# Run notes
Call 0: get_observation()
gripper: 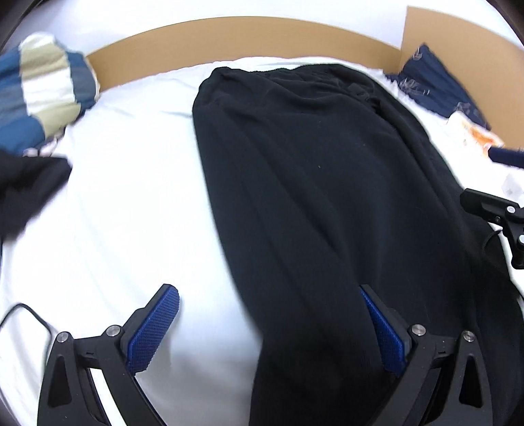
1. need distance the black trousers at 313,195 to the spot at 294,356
12.0 cm
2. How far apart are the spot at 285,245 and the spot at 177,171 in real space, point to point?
13.9 cm
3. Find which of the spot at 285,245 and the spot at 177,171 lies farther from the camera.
the spot at 177,171
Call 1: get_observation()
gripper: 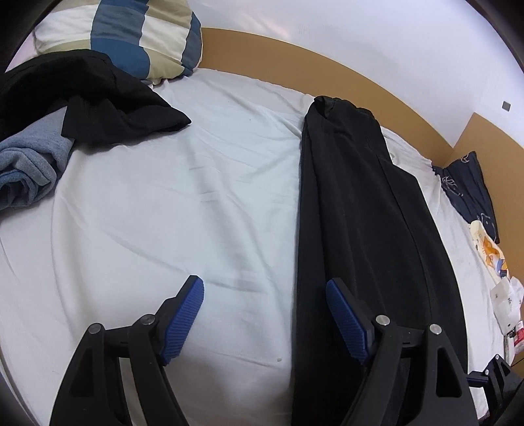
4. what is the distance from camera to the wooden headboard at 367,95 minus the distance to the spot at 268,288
56.9 cm
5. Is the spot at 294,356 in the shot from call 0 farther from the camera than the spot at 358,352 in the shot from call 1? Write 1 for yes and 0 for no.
1
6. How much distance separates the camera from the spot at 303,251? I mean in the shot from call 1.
15.3 cm
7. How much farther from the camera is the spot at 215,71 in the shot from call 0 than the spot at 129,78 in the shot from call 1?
23.6 cm
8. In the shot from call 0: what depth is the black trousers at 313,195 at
16.7 cm
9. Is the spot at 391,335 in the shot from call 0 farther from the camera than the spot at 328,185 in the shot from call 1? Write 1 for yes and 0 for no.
0
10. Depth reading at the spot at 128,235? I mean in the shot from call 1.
12.3 cm
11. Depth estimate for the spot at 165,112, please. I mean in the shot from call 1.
23.4 cm
